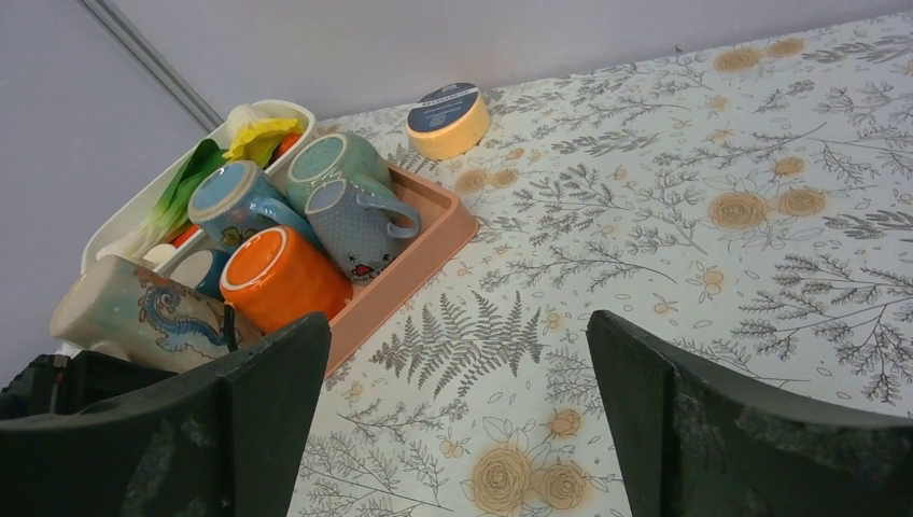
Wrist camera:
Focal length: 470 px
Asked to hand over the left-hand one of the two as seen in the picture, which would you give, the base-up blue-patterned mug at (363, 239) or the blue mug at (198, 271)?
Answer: the blue mug
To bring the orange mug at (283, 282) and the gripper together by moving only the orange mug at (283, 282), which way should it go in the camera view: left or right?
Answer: right
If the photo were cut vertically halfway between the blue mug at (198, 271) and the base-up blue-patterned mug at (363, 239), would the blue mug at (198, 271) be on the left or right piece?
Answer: left
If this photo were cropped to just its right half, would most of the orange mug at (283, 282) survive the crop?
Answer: no
